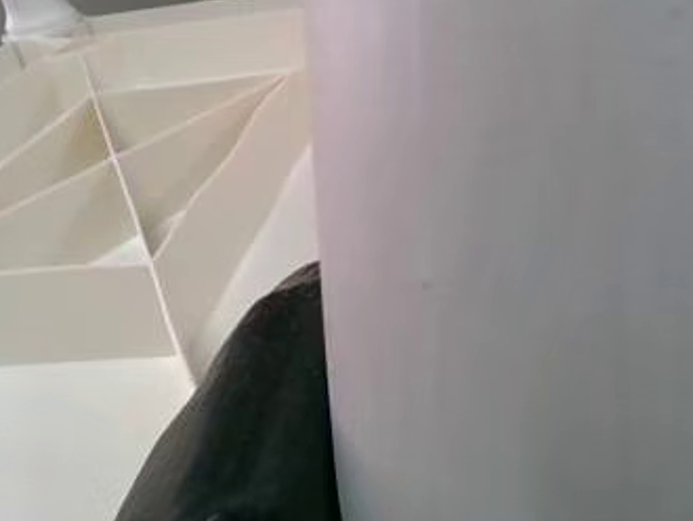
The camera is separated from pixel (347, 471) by 6.6 cm.
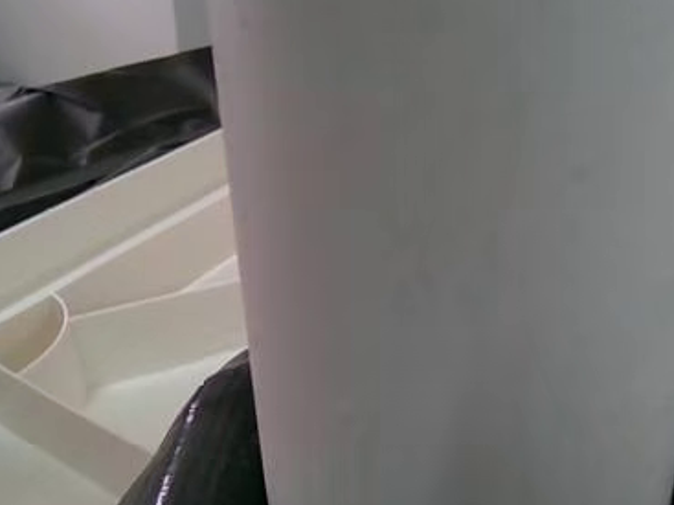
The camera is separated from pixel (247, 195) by 5.9 cm.
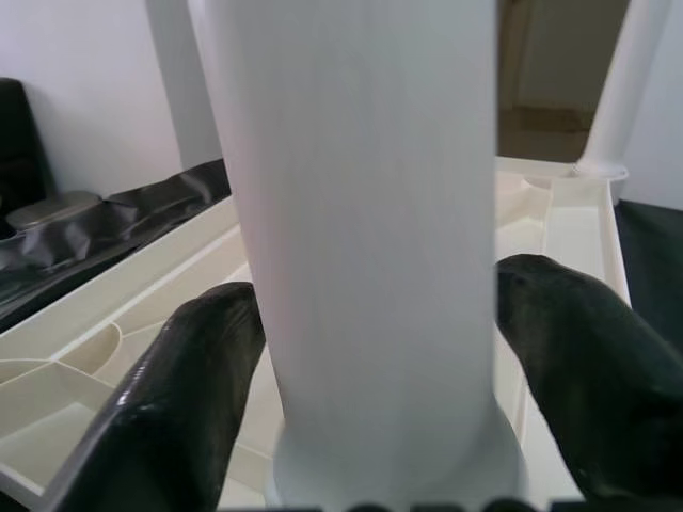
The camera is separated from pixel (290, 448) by 8.1 cm.
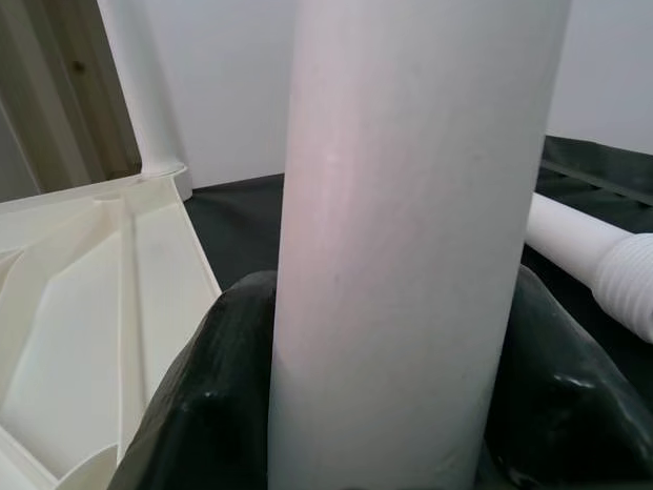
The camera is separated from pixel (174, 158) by 49.0 cm.
